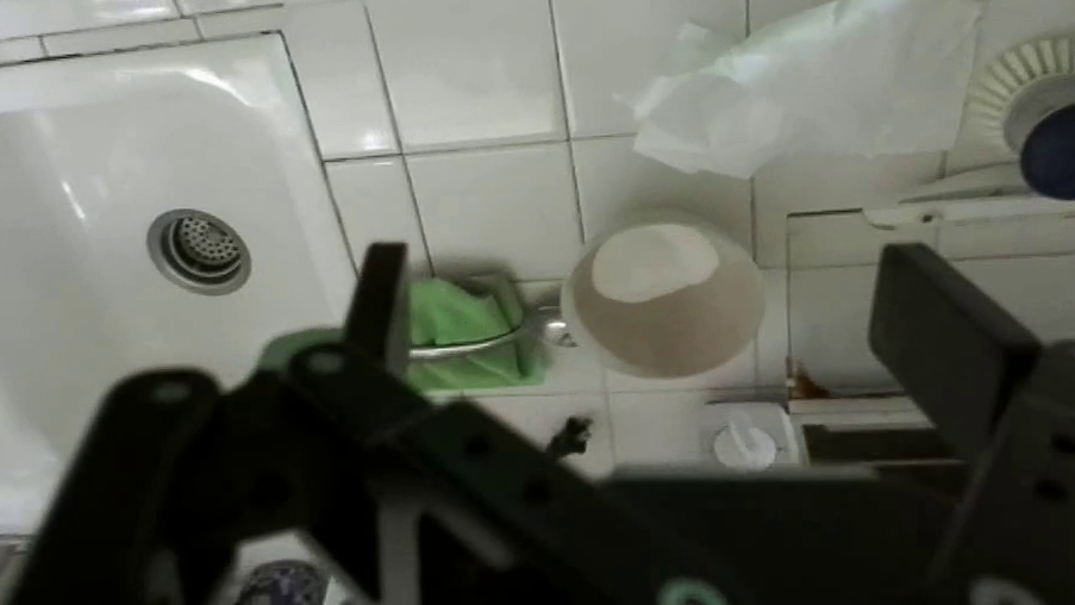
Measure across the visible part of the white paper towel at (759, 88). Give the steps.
True span ≈ 20.0 cm
Endpoints: (631, 106), (973, 59)
Apparent span = √((973 − 631)² + (106 − 59)²) = 345 px
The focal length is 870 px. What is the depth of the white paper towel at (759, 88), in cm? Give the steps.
Distance = focal length × true span ÷ apparent span = 870 × 20.0 ÷ 345 = 50.4 cm
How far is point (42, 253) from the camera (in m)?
0.875
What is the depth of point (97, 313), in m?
0.955
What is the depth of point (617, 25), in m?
0.518
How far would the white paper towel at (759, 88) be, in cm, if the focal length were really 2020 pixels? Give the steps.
Distance = focal length × true span ÷ apparent span = 2020 × 20.0 ÷ 345 = 117.1 cm
